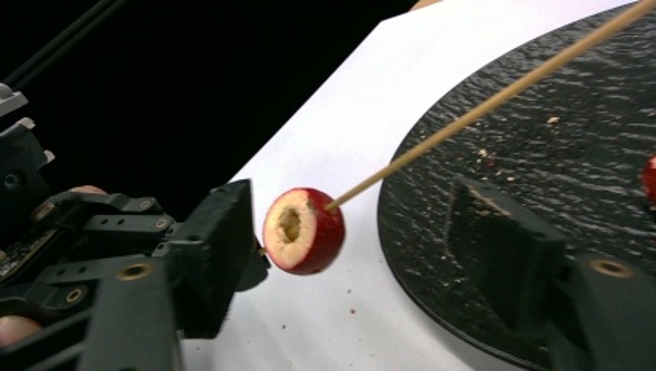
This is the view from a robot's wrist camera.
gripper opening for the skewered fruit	3 cm.
